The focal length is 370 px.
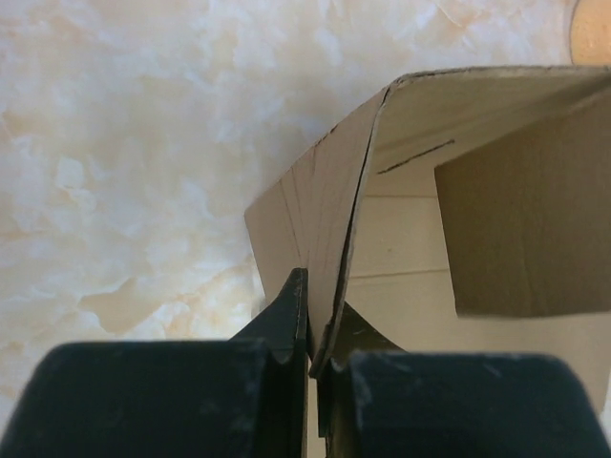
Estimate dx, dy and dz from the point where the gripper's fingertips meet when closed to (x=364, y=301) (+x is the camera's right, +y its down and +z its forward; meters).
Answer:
(0.038, 0.034, 0.124)

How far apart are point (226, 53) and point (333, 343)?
0.679ft

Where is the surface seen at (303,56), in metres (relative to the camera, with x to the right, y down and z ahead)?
(-0.005, -0.115, 0.246)

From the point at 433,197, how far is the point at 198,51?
0.192 meters

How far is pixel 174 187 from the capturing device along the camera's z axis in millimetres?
221

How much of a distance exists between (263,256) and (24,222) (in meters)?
0.127

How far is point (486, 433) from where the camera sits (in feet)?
0.095

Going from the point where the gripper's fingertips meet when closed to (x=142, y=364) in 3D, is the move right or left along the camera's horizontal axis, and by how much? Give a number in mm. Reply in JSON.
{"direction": "left", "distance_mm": 16}

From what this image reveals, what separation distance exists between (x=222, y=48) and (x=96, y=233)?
132 millimetres

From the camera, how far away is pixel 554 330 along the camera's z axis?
34.0cm

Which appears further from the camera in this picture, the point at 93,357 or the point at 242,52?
the point at 242,52

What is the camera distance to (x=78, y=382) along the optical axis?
0.032 m

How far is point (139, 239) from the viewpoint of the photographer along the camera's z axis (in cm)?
21.6

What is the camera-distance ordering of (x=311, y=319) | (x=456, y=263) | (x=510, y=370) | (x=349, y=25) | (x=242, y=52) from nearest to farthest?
1. (x=510, y=370)
2. (x=311, y=319)
3. (x=242, y=52)
4. (x=349, y=25)
5. (x=456, y=263)

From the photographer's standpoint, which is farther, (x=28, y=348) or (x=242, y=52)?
(x=242, y=52)

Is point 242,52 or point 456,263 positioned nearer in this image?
point 242,52

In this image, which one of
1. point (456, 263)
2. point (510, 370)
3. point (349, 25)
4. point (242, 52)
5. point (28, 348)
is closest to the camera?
point (510, 370)

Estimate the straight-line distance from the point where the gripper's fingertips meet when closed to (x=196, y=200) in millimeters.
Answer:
111

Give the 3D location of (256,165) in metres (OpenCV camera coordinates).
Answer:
(-0.035, -0.041, 0.239)

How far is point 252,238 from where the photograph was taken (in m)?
0.232

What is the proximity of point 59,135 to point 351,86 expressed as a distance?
0.182m

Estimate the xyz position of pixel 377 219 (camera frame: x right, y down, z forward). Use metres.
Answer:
(0.049, -0.007, 0.273)

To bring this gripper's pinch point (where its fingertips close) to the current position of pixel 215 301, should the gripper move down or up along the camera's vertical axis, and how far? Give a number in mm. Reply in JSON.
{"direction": "down", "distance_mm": 26}

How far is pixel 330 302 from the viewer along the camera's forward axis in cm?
9.3

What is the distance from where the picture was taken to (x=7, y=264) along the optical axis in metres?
0.193

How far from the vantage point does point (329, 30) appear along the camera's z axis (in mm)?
252

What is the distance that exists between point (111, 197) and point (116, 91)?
0.196 ft
